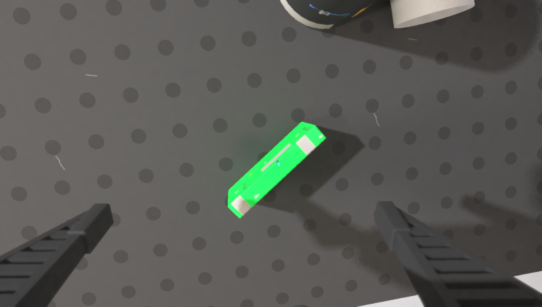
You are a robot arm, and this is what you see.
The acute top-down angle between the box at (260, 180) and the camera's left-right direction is 43°.
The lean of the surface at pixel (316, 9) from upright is 0°.
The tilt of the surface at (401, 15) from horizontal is 80°.
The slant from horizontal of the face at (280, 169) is 0°.
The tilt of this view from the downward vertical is 11°.
